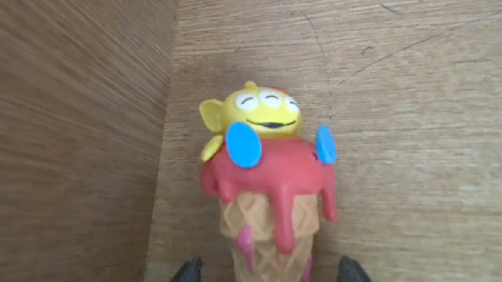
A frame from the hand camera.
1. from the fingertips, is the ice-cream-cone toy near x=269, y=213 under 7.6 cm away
yes
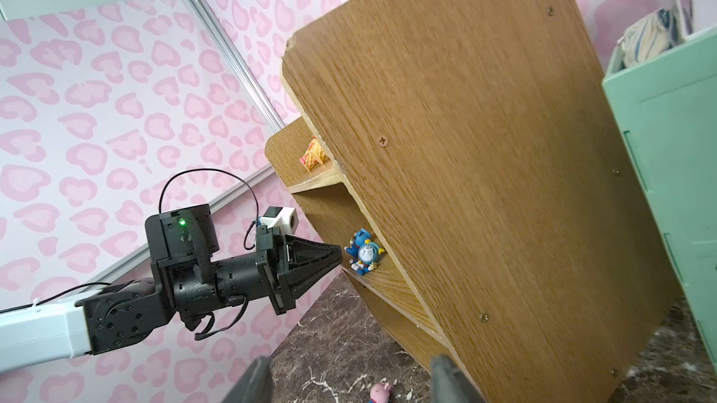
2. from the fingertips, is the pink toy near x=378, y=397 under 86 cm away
yes
